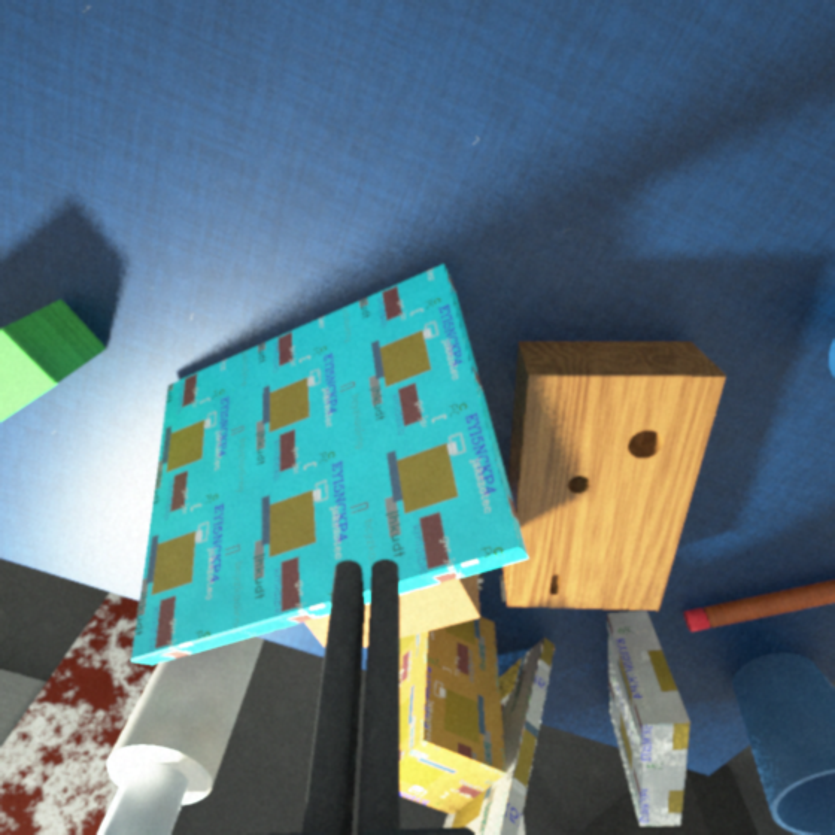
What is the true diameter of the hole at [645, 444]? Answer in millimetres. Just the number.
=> 16
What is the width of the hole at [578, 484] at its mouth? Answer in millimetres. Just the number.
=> 11
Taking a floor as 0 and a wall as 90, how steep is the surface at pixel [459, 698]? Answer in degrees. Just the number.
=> 90
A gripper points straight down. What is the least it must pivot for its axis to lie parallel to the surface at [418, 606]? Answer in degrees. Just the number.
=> 90
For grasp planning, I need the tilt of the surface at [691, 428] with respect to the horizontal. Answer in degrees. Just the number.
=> 0
